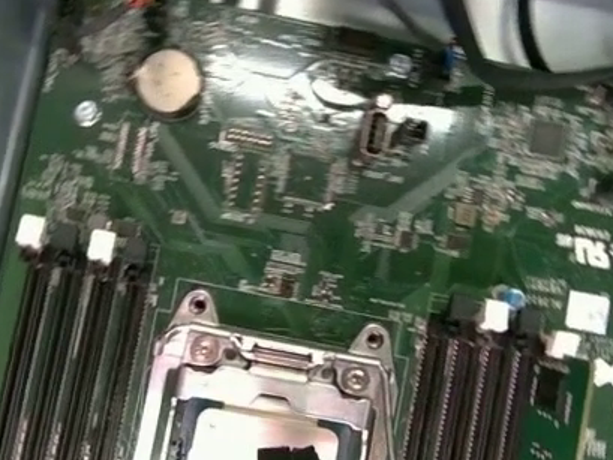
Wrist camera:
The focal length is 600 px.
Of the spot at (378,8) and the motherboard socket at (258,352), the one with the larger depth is the spot at (378,8).
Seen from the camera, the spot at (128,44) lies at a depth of 18.6 cm.
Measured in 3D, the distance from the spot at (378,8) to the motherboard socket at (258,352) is 12.5 cm.
